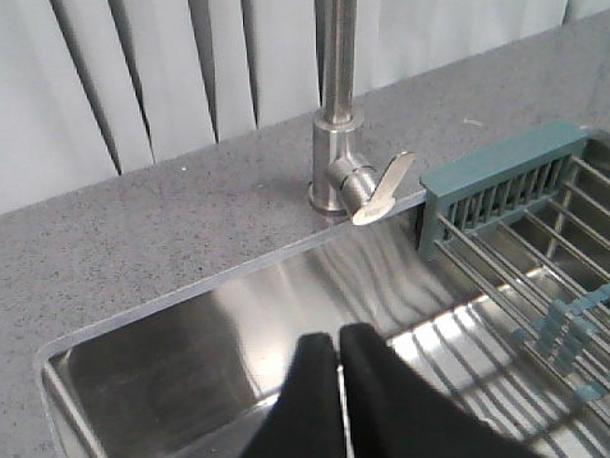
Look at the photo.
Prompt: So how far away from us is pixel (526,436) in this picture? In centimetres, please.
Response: 59 centimetres, roughly.

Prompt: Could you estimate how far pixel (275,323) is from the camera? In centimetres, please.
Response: Roughly 59 centimetres.

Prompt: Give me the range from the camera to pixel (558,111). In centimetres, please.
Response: 69 centimetres or so.

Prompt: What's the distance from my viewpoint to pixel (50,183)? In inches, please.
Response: It's 24 inches away.

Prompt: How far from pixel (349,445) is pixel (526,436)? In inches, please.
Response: Close to 21 inches.

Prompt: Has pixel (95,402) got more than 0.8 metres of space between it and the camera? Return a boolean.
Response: false

